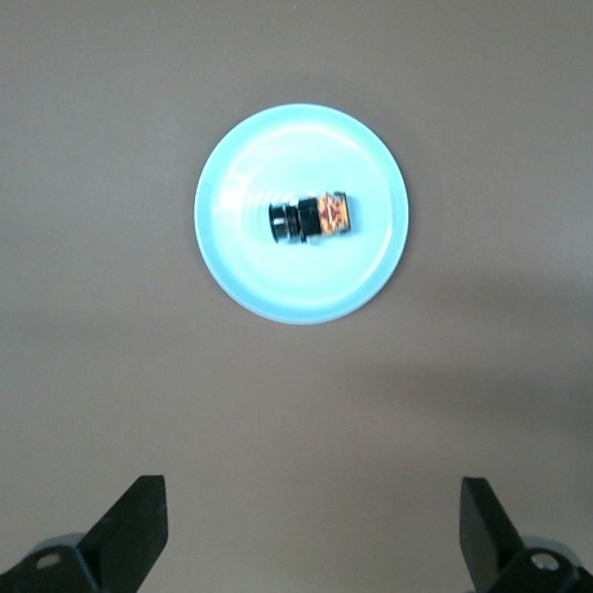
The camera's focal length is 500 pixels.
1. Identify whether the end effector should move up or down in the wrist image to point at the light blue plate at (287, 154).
Up
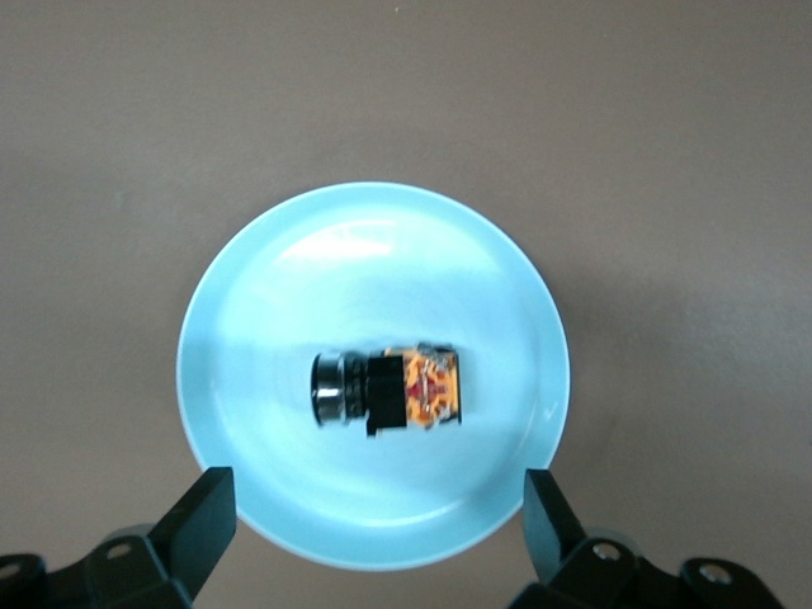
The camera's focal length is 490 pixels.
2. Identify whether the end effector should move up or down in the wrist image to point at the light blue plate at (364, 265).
Up
